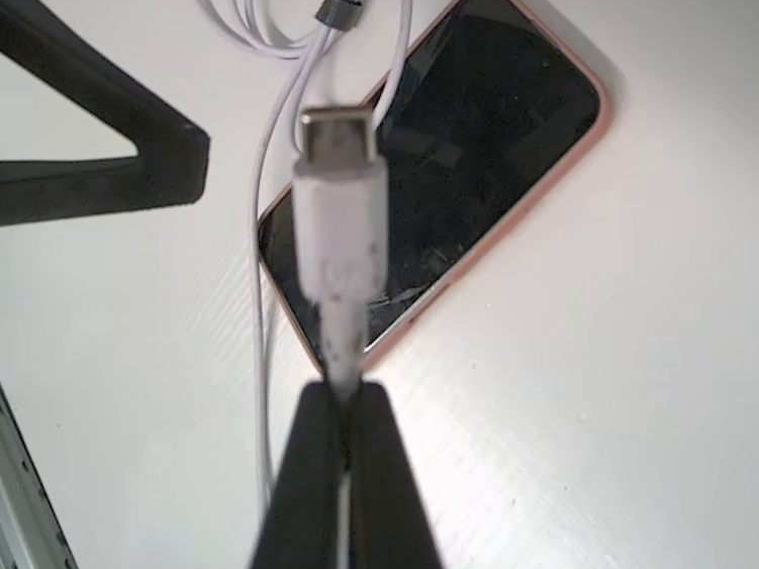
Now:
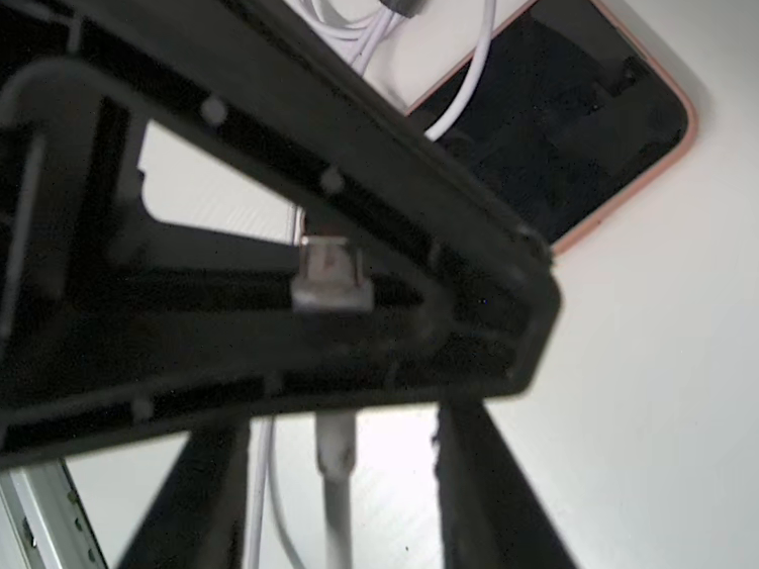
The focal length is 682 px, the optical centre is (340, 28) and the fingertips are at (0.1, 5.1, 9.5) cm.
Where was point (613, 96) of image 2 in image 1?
[531, 86]
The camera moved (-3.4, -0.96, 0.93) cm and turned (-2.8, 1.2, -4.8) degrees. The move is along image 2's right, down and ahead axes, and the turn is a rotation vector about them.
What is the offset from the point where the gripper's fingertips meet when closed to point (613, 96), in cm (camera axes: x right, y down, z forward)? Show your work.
In image 1: (531, 86)
Lens distortion: small
Corrected for the turn = (531, 86) rotated by (2.8, -1.2, 4.8) degrees = (511, 67)
Shift in x = 511 - 613 = -102 px
Pixels from centre = 511 - 340 = 171 px
Depth = (focal length × move right - pixels from centre × move ahead) / shift = (682 × (-3.4) - 171 × 0.93) / (-102) = (-2318.8 - 159.03) / (-102) = -2477.83 / (-102) = 24.3 cm
Right of the camera = (x - centre x) × depth / focal length = (613 - 340) × 24.3 / 682 = 9.7 cm
Down from the camera = (y - centre y) × depth / focal length = (96 - 28) × 24.3 / 682 = 2.4 cm
Offset = (right, down, depth) - fingertips = (9.7, 2.4, 24.3) - (0.1, 5.1, 9.5) = (9.6, -2.7, 14.8) cm
Between the fingers? no
